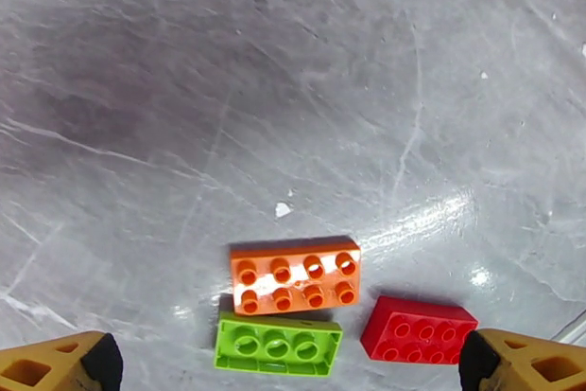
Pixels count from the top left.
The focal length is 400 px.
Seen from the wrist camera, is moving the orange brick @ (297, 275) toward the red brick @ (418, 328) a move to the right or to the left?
right
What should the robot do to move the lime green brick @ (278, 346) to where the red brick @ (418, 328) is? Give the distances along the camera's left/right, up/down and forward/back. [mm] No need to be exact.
75 right; 8 up; 3 back
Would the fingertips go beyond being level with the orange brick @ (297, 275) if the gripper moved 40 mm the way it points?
No.
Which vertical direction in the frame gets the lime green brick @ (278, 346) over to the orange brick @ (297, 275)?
up
